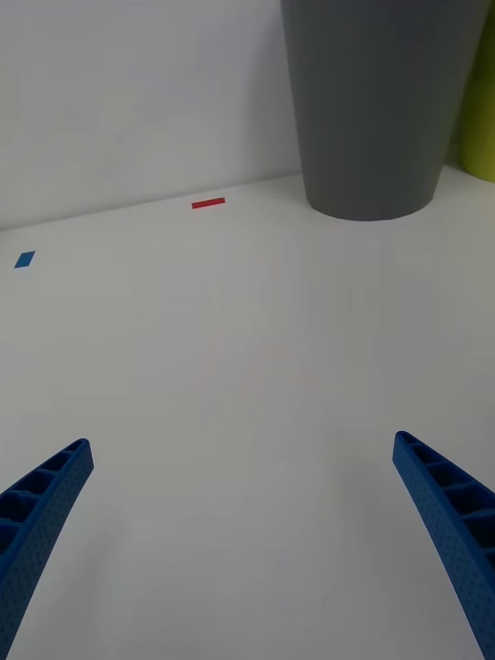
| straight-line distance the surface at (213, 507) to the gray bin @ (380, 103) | 37.0cm. |
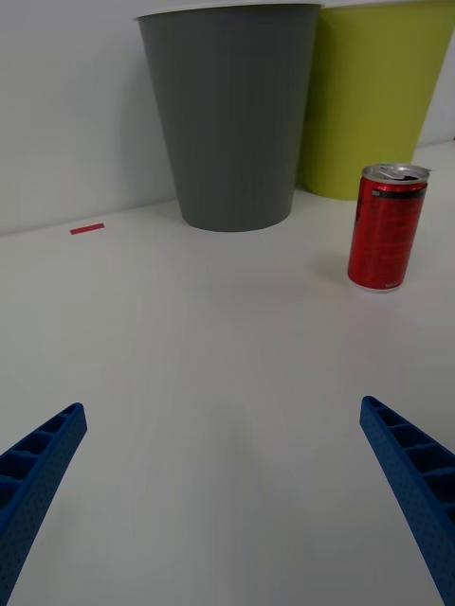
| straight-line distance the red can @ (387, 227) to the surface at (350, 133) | 24.5cm. |
